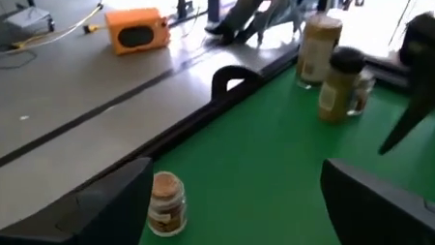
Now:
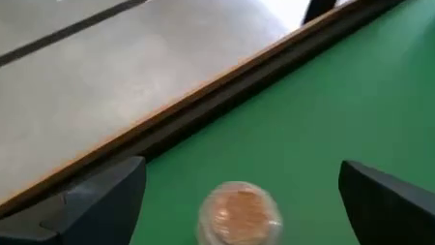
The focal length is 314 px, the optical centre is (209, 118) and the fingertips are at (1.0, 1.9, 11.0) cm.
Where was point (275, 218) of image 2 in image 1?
[179, 183]
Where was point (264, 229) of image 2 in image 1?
[174, 187]
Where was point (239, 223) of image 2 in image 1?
[162, 185]
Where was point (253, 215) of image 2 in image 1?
[168, 181]
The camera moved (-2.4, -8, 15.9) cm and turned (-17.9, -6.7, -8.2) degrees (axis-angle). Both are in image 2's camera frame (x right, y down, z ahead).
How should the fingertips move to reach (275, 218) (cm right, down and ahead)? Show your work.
Same point in image 1: (179, 183)
Lens distortion: small
Corrected for the turn = (179, 183) rotated by (17.9, 6.7, 8.2) degrees = (214, 82)
Shift in y = 82 - 218 = -136 px
Pixels from centre = 82 - 118 = -36 px
Depth = (focal length * move down - pixels from centre * move ahead) / shift = (314 * (-8) - (-36) * 15.9) / (-136) = (-2512 - (-572.4)) / (-136) = -1939.6 / (-136) = 14.3 cm
Right of the camera = (x - centre x) * depth / focal length = (275 - 209) * 14.3 / 314 = 3.0 cm
Down from the camera = (y - centre y) * depth / focal length = (218 - 118) * 14.3 / 314 = 4.6 cm
From the fingertips = (right, down, depth) - fingertips = (3.0, 4.6, 14.3) - (1.0, 1.9, 11.0) = (2.0, 2.7, 3.3) cm
Would closing now pinch that exact spot? no
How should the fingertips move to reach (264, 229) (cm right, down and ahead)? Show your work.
Same point in image 1: (174, 187)
Lens distortion: small
Corrected for the turn = (174, 187) rotated by (17.9, 6.7, 8.2) degrees = (209, 85)
Shift in y = 85 - 229 = -144 px
Pixels from centre = 85 - 118 = -33 px
Depth = (focal length * move down - pixels from centre * move ahead) / shift = (314 * (-8) - (-33) * 15.9) / (-144) = (-2512 - (-524.7)) / (-144) = -1987.3 / (-144) = 13.8 cm
Right of the camera = (x - centre x) * depth / focal length = (264 - 209) * 13.8 / 314 = 2.4 cm
Down from the camera = (y - centre y) * depth / focal length = (229 - 118) * 13.8 / 314 = 4.9 cm
From the fingertips = (right, down, depth) - fingertips = (2.4, 4.9, 13.8) - (1.0, 1.9, 11.0) = (1.4, 3.0, 2.8) cm
Would closing now pinch that exact spot? no
